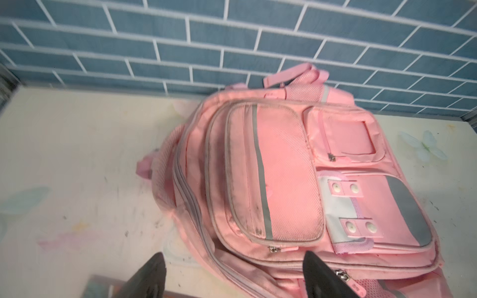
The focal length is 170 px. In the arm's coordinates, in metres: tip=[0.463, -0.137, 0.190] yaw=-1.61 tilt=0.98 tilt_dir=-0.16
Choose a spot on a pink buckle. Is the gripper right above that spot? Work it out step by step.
Pink buckle: pixel (341, 188)
Going straight down, the gripper lands at: (213, 260)
Offset right in the image ≈ 0.210 m
Offset up in the image ≈ 0.094 m
Image right, in the arm's axes = (cos(yaw), sin(yaw)) = (cos(-1.61), sin(-1.61)) = (-0.039, -0.999)
Image up, in the arm's axes = (-sin(yaw), cos(yaw)) = (0.999, -0.039)
Move = offset right · image right + offset up · image up = 0.210 · (-0.039, -0.999) + 0.094 · (0.999, -0.039) = (0.086, -0.213) m
New position = tip + move = (0.463, -0.137) + (0.086, -0.213) = (0.549, -0.350) m
Distance to move = √(0.086² + (-0.213)²) = 0.230 m
Lined up (within 0.02 m)? 0.230 ≥ 0.02, so no
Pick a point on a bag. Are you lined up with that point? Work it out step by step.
Bag: pixel (277, 177)
Going straight down, the gripper lands at: (213, 260)
Offset right in the image ≈ 0.092 m
Offset up in the image ≈ 0.101 m
Image right, in the arm's axes = (cos(yaw), sin(yaw)) = (cos(-1.61), sin(-1.61)) = (-0.039, -0.999)
Image up, in the arm's axes = (-sin(yaw), cos(yaw)) = (0.999, -0.039)
Move = offset right · image right + offset up · image up = 0.092 · (-0.039, -0.999) + 0.101 · (0.999, -0.039) = (0.097, -0.096) m
New position = tip + move = (0.463, -0.137) + (0.097, -0.096) = (0.560, -0.233) m
Distance to move = √(0.097² + (-0.096)²) = 0.136 m
Lined up (within 0.02 m)? 0.136 ≥ 0.02, so no
